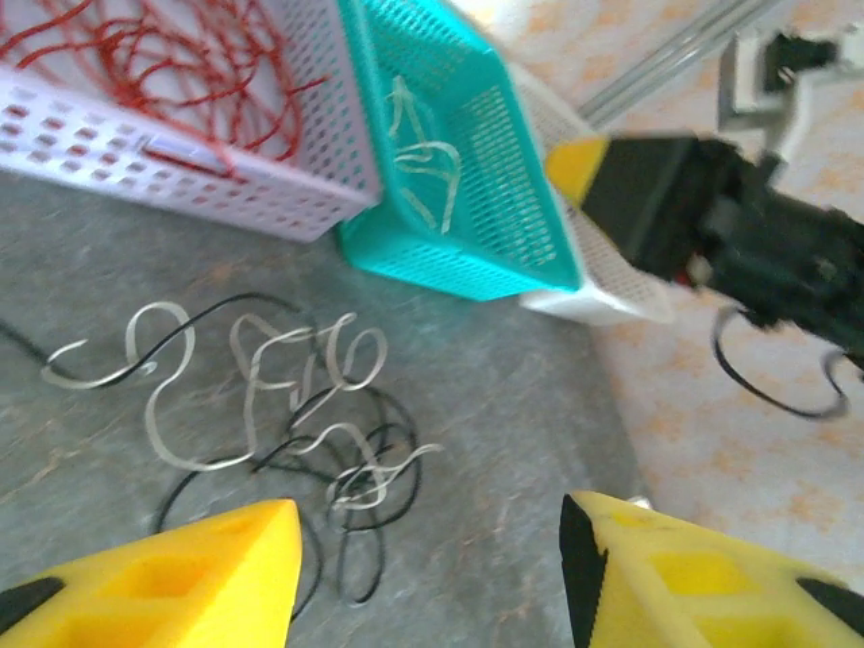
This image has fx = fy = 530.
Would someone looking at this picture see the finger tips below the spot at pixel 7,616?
no
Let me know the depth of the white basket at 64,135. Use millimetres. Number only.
273
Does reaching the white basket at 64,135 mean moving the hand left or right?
left
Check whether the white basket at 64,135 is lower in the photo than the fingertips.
no
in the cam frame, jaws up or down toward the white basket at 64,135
up
